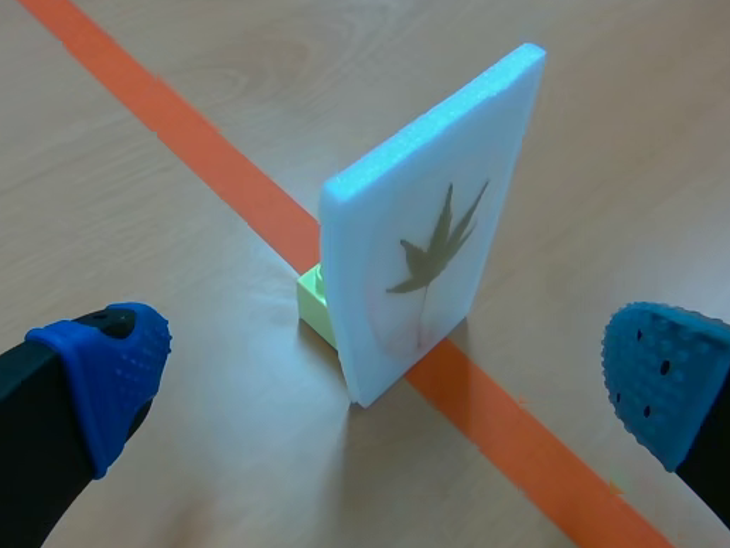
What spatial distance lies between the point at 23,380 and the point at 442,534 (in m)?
0.11

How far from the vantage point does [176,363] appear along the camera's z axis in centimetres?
16.4

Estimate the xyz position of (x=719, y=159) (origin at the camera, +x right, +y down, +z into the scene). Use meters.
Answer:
(0.147, -0.047, 0.237)

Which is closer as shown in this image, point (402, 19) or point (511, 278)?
point (511, 278)

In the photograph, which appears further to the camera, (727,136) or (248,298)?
(727,136)

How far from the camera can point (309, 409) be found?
16.0cm

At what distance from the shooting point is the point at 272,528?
5.53 inches

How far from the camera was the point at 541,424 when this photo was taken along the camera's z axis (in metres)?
0.16

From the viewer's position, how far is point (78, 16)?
0.26m

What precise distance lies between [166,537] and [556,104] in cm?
22.5

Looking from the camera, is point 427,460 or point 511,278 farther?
point 511,278

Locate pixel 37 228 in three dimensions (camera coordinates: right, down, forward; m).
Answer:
(-0.114, -0.016, 0.188)

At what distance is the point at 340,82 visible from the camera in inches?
9.66

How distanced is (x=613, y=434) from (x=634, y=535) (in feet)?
0.09

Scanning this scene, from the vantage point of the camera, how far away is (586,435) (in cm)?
16.3

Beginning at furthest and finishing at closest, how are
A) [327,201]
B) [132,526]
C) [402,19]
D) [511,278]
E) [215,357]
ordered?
[402,19]
[511,278]
[215,357]
[132,526]
[327,201]

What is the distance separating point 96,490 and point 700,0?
14.30 inches

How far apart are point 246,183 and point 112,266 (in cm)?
5.7

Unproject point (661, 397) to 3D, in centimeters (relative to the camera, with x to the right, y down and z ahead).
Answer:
(5.0, 2.1, 9.5)

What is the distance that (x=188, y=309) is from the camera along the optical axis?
17.5 cm

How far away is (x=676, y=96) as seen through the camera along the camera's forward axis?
259 millimetres

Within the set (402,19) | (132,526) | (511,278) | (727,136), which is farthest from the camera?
(402,19)

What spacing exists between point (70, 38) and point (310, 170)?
0.14m
